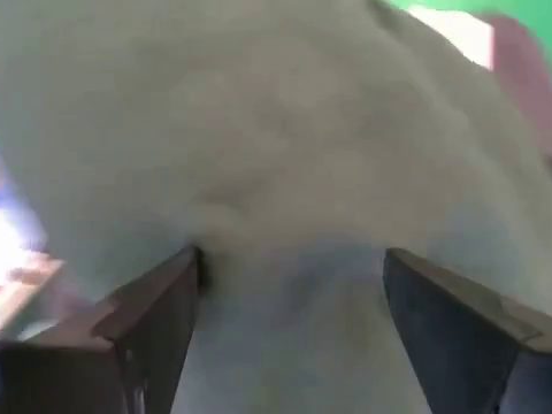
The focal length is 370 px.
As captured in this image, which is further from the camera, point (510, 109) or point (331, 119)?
point (510, 109)

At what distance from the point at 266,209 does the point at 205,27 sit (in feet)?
0.201

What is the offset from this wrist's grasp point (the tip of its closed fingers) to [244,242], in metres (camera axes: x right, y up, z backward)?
(-0.015, 0.008, 0.000)

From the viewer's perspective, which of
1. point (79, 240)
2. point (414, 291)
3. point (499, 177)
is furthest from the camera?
point (499, 177)

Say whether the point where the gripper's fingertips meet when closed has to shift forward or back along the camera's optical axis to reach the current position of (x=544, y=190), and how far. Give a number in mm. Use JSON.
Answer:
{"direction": "forward", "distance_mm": 56}

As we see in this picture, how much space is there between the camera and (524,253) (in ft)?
0.483

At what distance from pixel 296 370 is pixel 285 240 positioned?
43mm

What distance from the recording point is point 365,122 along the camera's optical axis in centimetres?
12.6

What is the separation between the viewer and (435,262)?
5.10 inches

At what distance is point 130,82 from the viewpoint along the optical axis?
0.361 ft

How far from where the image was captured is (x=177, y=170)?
109 mm

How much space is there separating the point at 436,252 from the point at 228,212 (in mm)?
73

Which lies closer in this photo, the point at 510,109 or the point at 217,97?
the point at 217,97

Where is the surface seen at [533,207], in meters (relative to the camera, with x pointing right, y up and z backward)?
(0.107, 0.000, -0.160)

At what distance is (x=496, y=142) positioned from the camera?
6.14 inches

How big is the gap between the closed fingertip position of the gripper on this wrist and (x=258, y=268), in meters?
0.011

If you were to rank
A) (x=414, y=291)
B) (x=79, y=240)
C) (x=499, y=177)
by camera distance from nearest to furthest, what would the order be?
(x=414, y=291)
(x=79, y=240)
(x=499, y=177)

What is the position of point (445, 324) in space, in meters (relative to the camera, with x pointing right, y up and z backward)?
(0.036, -0.025, -0.082)

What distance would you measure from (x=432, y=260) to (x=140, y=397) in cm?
10.2

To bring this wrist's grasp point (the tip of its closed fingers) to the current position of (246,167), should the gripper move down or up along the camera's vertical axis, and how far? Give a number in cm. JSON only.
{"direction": "up", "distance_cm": 3.0}

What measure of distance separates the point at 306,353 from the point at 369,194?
0.177 feet

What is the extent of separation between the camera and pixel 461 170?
13.5cm

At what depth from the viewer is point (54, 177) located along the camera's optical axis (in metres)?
0.112

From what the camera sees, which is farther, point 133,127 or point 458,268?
point 458,268

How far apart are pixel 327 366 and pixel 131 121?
0.097m

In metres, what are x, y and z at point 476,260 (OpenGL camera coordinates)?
(0.072, -0.019, -0.137)

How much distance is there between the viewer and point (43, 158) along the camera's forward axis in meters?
0.111
